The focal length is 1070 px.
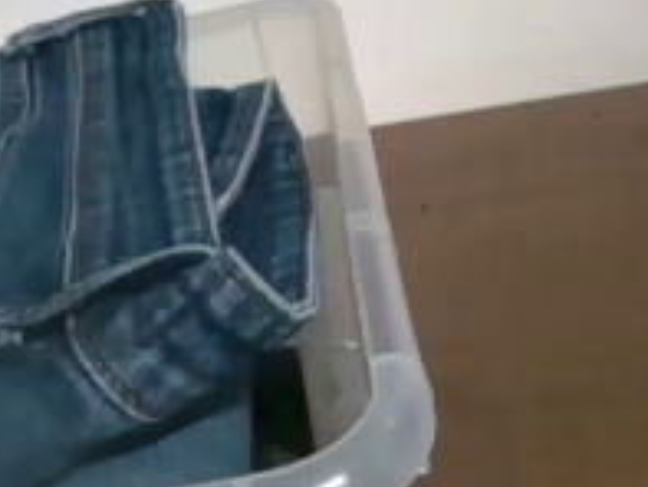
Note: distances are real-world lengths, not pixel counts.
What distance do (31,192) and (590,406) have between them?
0.686ft

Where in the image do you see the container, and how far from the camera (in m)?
(350,442), 0.178 m

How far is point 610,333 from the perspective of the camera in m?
0.420

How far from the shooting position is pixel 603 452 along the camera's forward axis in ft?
1.194

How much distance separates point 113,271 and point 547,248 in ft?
0.928

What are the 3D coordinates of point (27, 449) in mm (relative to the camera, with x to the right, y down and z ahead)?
(-64, 44, 229)

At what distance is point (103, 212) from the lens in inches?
11.38

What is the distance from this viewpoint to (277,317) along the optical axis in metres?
0.234

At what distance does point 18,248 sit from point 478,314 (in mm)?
223

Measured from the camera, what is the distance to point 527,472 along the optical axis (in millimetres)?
363

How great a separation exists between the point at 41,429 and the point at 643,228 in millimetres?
326

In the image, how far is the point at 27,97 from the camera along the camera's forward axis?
0.363m

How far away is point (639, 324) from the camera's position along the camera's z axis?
16.55 inches

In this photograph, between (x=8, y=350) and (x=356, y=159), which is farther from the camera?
(x=356, y=159)

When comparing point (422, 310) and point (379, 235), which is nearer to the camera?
point (379, 235)

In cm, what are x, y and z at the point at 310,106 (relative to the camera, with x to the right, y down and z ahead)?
(-0.5, -4.9, 38.3)

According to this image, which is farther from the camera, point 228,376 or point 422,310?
point 422,310

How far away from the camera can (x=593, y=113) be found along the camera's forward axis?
1.944 ft
